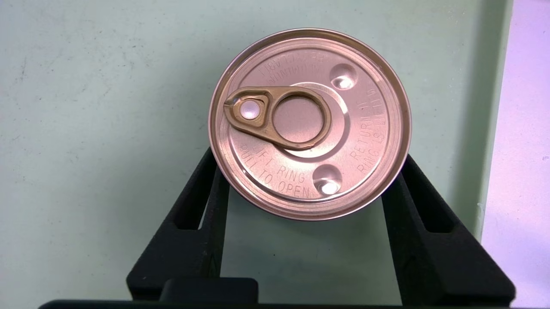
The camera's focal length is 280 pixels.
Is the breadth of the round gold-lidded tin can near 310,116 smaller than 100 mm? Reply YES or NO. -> YES.
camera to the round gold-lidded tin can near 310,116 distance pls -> About 4 in.
